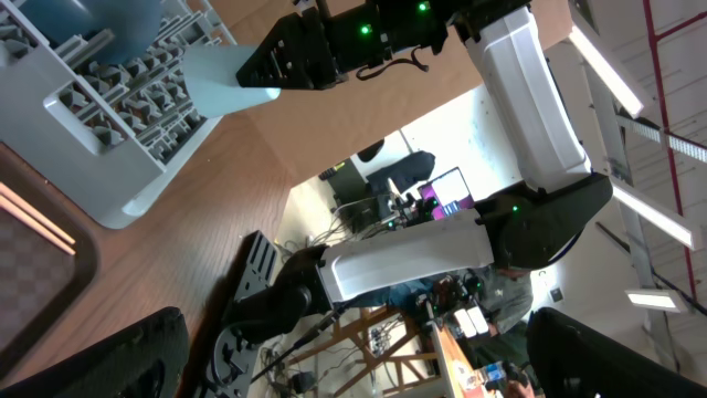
which way to nudge the arm for the brown tray at column 45, row 275, left or right
left
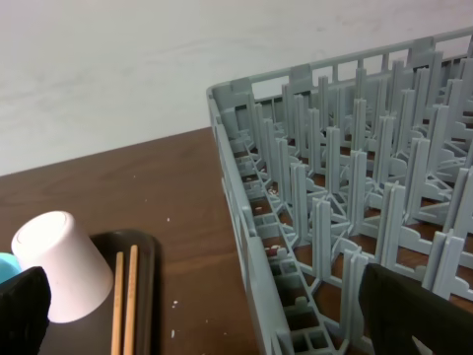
which way to nudge the arm for the grey rack at column 400, row 131, left or right
right
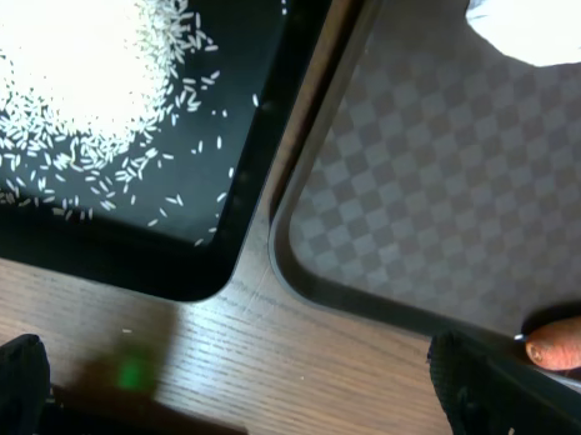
which way to nudge the arm for the black tray at column 126, row 254, left or right
left
